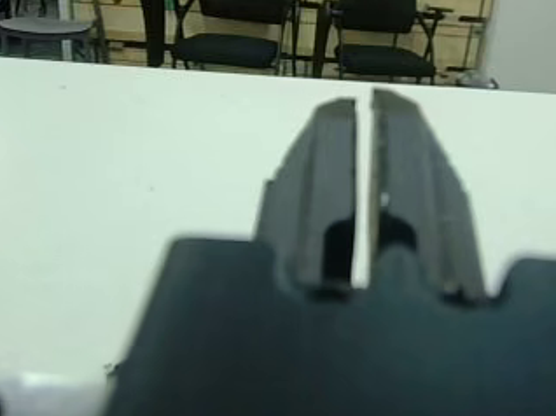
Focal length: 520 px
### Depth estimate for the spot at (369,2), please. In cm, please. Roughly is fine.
About 229 centimeters.

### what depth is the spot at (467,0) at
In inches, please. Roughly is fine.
About 94 inches.

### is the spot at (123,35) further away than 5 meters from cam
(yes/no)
No.

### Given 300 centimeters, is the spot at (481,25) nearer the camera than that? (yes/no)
Yes.

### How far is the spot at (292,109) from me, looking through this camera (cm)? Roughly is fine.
About 52 centimeters.

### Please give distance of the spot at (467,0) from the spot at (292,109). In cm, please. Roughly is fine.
About 230 centimeters.

